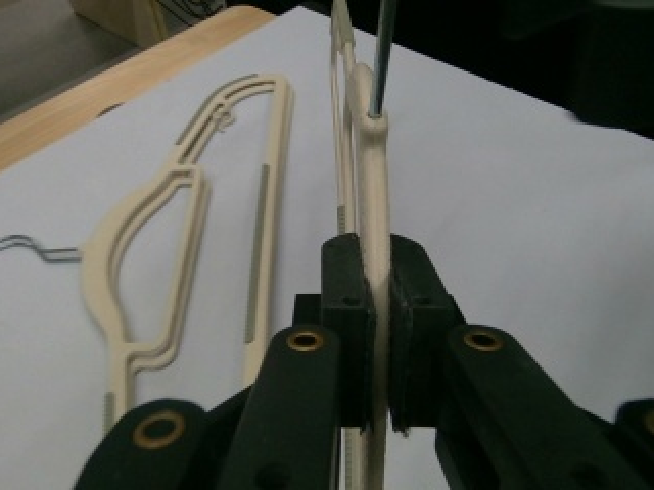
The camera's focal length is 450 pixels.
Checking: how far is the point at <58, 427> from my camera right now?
It's 9.3 in away.
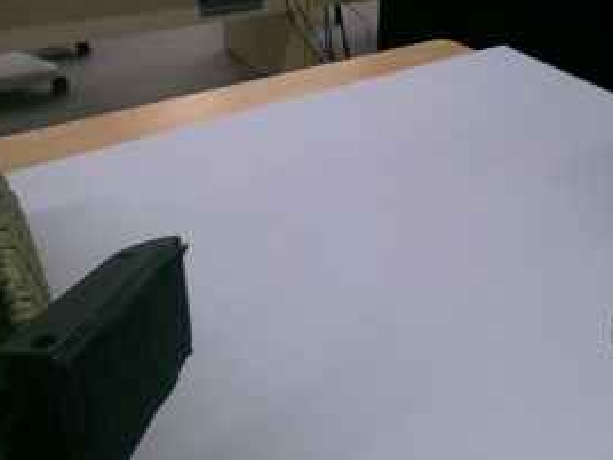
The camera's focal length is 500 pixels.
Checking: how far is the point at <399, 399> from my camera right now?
It's 10.0 in away.
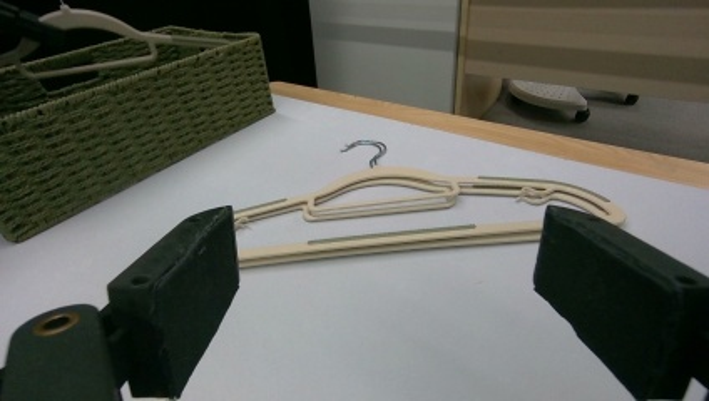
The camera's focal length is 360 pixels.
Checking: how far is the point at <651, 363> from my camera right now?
It's 2.6 in away.
